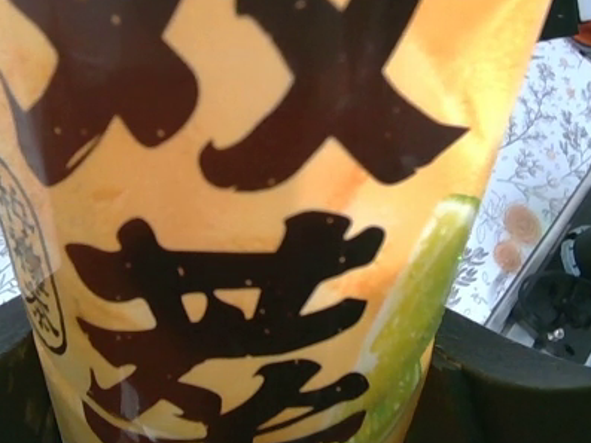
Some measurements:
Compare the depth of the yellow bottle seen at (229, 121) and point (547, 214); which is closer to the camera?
the yellow bottle seen at (229, 121)
